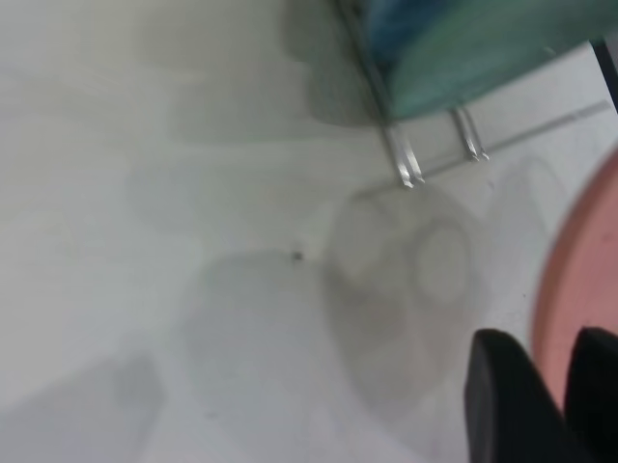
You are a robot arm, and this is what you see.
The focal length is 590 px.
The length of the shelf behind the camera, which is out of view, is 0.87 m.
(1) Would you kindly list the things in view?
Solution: Teal-green and blue items, metal wire rack, pink rounded object, dark gripper tips
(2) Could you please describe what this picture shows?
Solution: A blurry close-up shows a pale surface with a teal-green item and a blue one in a metal wire rack at the top, a pink rounded object on the right, and dark gripper tips at the lower right.
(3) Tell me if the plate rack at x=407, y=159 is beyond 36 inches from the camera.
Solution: No
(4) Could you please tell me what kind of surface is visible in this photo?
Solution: A smooth, off-white surface
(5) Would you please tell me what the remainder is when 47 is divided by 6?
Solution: Five
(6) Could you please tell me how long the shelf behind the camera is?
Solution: The shelf behind the camera is 0.87 m long.
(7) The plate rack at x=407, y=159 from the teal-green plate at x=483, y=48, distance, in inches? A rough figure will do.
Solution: 4 inches
